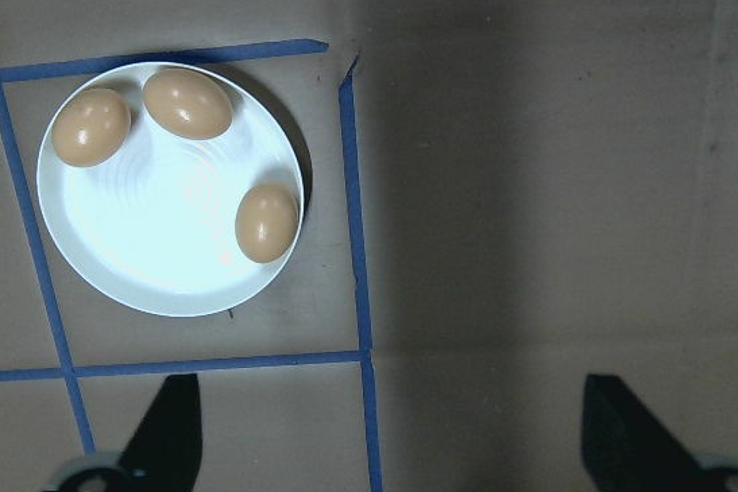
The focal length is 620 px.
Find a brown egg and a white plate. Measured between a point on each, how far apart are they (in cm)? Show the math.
Brown egg: pixel (93, 126), depth ~ 39.3 cm
White plate: pixel (140, 221), depth ~ 44.5 cm
Gap in the image plane ~ 6.5 cm
Depth gap = 44.5 - 39.3 = 5.2 cm
Distance = sqrt(gap in the image plane**2 + depth gap**2) = sqrt(6.5**2 + 5.2**2) = 8.3 cm
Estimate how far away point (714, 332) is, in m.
0.46
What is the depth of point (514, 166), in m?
0.42
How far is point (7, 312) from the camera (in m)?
0.48
